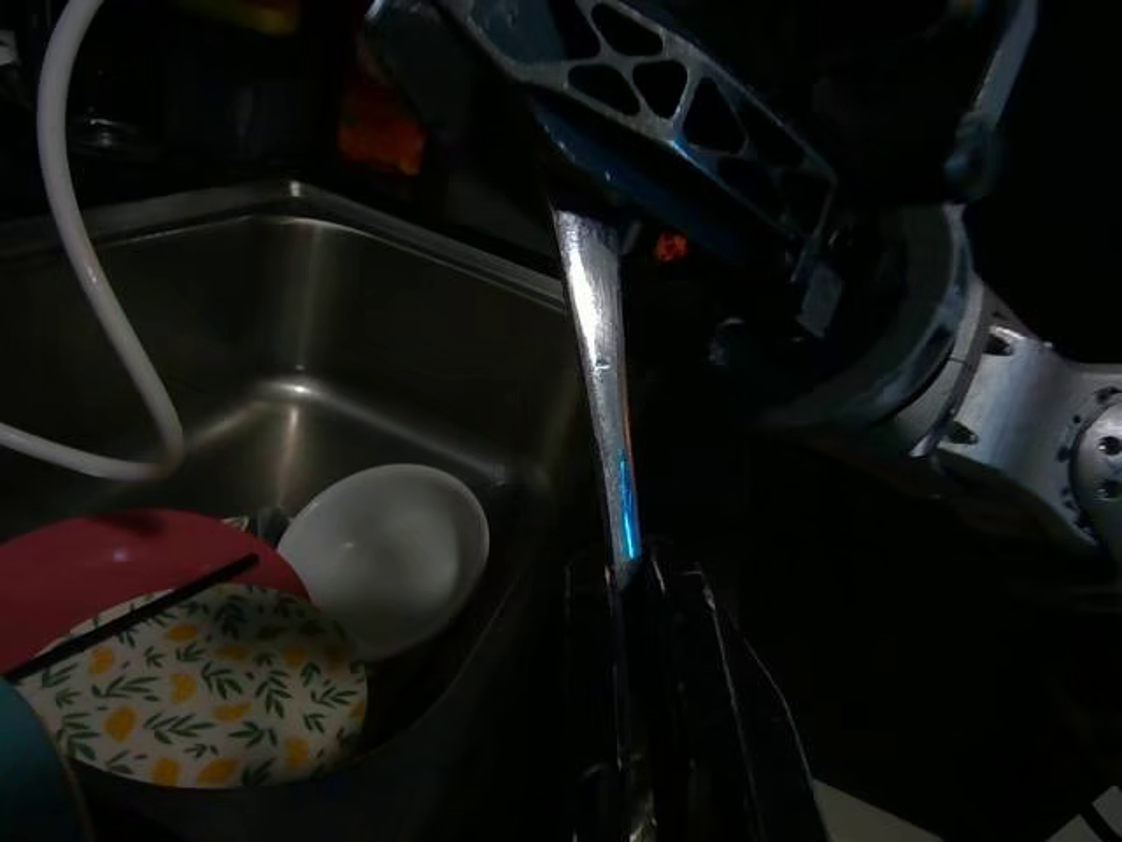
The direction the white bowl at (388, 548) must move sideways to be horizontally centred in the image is right.
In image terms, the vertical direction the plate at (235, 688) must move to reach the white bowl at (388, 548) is up.
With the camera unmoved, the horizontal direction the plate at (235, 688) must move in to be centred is right.
